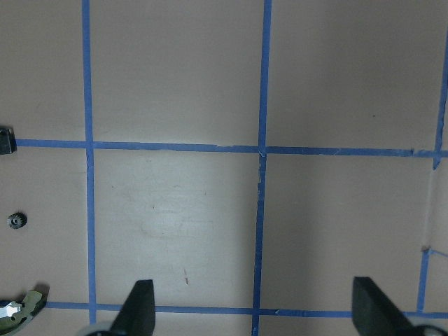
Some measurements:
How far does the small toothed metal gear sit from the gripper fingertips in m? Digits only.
0.427
